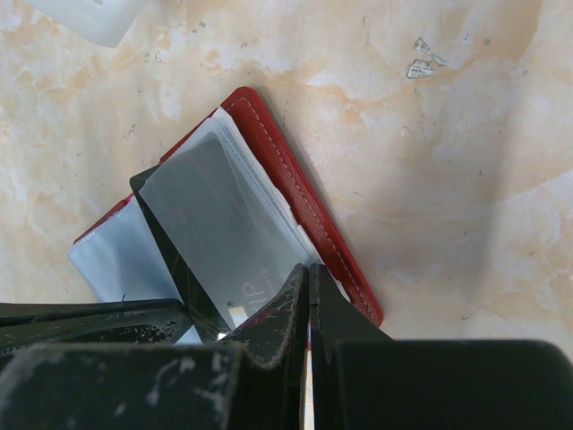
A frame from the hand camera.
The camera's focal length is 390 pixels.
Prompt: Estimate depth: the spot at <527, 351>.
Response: 3.2 centimeters

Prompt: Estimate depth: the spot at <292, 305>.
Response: 10.0 centimeters

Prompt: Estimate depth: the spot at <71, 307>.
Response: 16.9 centimeters

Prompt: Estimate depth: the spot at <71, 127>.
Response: 22.0 centimeters

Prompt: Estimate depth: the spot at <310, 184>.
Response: 14.7 centimeters

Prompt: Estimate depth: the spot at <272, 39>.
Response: 14.2 centimeters

